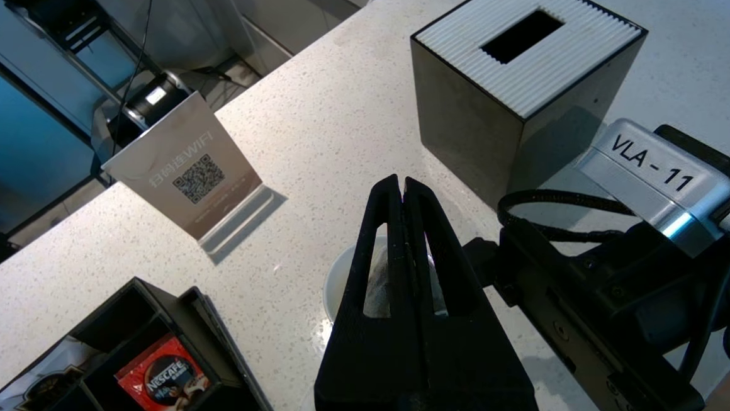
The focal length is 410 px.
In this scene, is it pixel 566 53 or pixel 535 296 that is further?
pixel 566 53

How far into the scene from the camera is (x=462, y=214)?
435mm

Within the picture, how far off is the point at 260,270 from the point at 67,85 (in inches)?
57.64

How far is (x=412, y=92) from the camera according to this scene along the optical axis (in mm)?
526

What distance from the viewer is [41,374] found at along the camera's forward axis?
12.60 inches

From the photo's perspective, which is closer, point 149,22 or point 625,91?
point 625,91

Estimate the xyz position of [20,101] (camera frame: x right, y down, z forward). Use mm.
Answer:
(-1126, -340, 1346)

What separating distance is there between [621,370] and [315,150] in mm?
401

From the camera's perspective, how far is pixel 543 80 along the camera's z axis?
304mm

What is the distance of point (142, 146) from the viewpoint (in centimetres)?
35.0

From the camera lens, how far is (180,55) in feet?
5.386

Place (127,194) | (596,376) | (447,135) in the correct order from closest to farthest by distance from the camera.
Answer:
(596,376), (447,135), (127,194)

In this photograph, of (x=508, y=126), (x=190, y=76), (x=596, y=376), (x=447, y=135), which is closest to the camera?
(x=596, y=376)

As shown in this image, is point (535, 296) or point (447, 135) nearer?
point (535, 296)

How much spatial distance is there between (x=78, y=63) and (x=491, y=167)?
4.131 ft

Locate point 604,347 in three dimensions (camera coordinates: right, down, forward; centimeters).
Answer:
(10.0, 5.9, 16.8)

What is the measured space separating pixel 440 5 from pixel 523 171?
1.187 ft

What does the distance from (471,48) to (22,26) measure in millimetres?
1481

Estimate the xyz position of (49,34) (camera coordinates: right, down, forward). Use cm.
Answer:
(-88.1, -47.8, 115.3)

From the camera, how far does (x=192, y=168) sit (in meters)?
0.398

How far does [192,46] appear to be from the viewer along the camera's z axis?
5.416 ft

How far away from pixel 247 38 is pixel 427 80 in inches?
49.49

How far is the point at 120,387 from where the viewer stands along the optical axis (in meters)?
0.344
